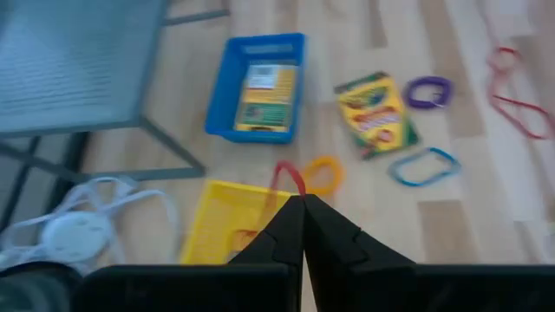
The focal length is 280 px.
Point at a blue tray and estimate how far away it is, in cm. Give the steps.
Position in the image: (249, 50)
Edges: (216, 80), (301, 92)
Size in the image = sqrt((301 - 216)**2 + (92 - 80)**2) = 86 px
Actual size ~ 11.6 cm
Distance = focal length * actual size / size in the image = 280 * 11.6 / 86 = 37.8 cm
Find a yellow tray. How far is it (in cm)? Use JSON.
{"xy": [230, 208], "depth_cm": 36.0}
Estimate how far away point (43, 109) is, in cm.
28.5
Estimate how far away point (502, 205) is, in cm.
29.5
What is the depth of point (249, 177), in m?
0.376
